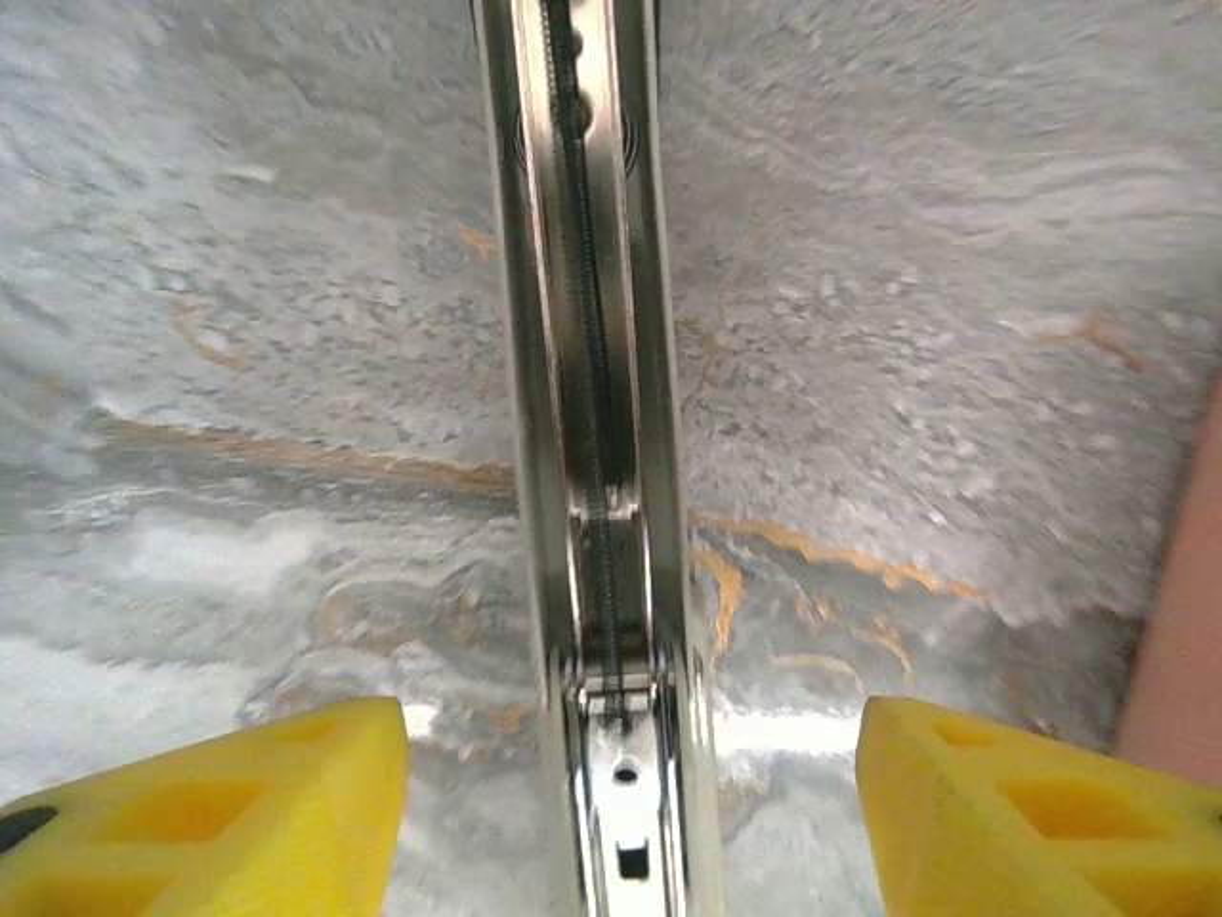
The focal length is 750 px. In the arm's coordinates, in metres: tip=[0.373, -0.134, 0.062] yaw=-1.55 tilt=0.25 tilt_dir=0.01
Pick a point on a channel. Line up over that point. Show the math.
Channel: at (592, 381)
Spot straight below the gripper: (630, 662)
Error right in the picture ≈ -0.005 m
Error up in the picture ≈ 0.043 m
Picture right, in the arm's axes = (cos(yaw), sin(yaw)) = (cos(-1.55), sin(-1.55)) = (0.021, -1.000)
Picture up, in the arm's axes = (-sin(yaw), cos(yaw)) = (1.000, 0.021)
Move = error right * picture right + error up * picture up = -0.005 * (0.021, -1.000) + 0.043 * (1.000, 0.021) = (0.043, 0.006) m
New position = tip + move = (0.373, -0.134) + (0.043, 0.006) = (0.416, -0.128) m
Length of the move = sqrt(0.043^2 + 0.006^2) = 0.043 m
Lined up before the move (within 0.02 m)? 0.043 >= 0.02, so no
